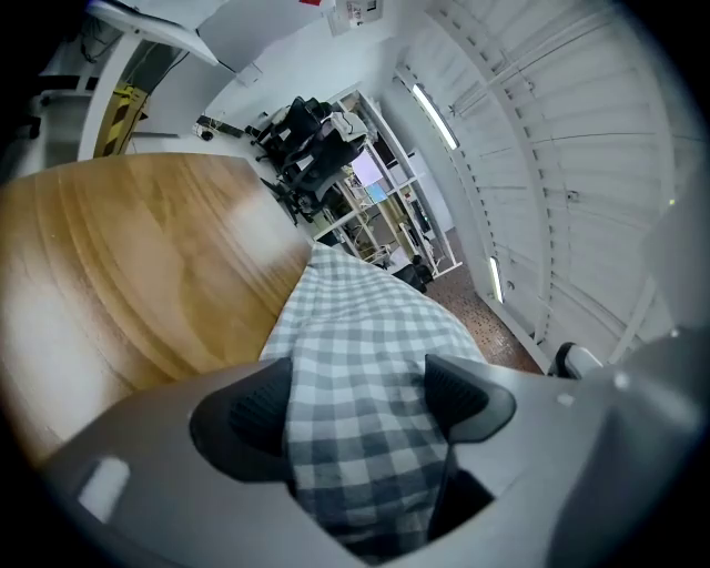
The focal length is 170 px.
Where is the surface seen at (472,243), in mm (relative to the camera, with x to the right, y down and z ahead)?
(2830, -899, 3713)

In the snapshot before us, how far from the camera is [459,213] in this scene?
3.42 m

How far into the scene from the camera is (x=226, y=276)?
123 mm

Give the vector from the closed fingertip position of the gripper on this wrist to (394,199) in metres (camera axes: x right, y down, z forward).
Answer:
(0.637, -1.511, 2.745)

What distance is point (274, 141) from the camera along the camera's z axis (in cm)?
161.7

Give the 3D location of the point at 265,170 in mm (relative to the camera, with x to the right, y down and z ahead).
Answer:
(-1218, -1432, 1818)

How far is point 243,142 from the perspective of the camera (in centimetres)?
156.2

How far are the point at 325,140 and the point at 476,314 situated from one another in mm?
5190

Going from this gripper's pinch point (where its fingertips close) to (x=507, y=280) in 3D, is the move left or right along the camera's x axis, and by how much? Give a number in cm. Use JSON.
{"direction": "right", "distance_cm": 363.5}

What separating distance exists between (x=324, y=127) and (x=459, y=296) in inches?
220.05

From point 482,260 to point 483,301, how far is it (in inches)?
53.55

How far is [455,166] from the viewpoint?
2.66 meters

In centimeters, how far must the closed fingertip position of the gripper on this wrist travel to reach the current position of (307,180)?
166.2

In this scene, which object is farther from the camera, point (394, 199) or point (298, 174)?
point (394, 199)

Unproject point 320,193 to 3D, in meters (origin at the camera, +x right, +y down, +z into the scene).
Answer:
(-0.376, -0.837, 1.517)

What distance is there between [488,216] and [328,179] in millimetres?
3366

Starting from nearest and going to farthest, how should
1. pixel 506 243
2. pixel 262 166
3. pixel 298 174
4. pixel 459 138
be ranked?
1. pixel 298 174
2. pixel 262 166
3. pixel 459 138
4. pixel 506 243

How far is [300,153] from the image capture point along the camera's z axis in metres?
1.32

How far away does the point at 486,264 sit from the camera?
3.85 meters

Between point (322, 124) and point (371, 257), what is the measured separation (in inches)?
92.29

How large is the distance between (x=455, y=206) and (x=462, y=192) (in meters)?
0.36

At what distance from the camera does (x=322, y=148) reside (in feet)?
4.09

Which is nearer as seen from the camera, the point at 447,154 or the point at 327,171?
the point at 327,171

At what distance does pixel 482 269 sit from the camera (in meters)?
3.99

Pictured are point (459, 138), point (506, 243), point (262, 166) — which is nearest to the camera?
point (262, 166)

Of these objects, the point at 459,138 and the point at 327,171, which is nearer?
the point at 327,171
